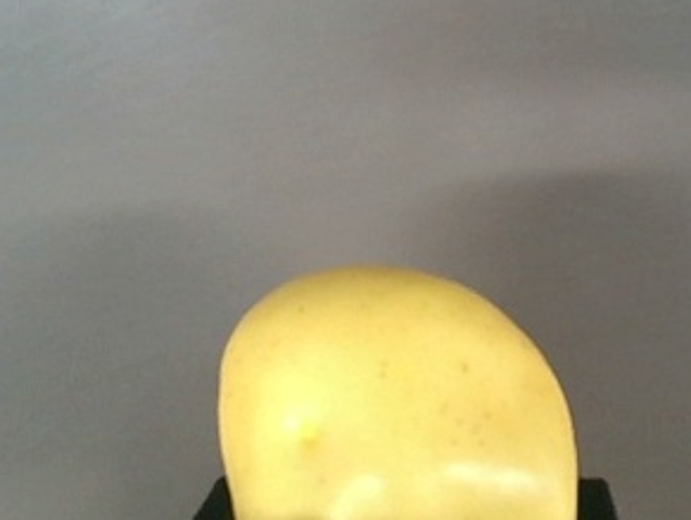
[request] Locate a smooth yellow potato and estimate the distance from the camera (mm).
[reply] (390, 506), 125 millimeters
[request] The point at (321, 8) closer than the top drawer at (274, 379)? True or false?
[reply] no top drawer visible
